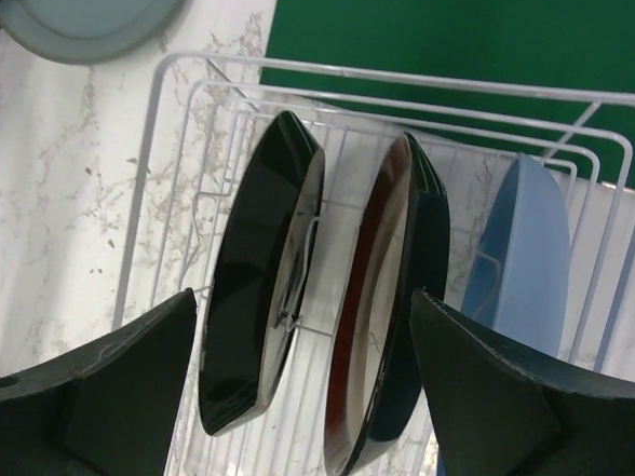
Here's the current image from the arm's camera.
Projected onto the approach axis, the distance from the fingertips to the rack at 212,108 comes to 0.285 meters.
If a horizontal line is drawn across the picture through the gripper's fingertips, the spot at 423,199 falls above it.
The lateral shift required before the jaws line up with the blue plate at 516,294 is 0.078 meters to the right.
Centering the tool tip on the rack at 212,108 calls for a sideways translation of 0.088 meters to the left.
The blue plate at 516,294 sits 0.152 meters from the camera.
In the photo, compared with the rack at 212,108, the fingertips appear lower.
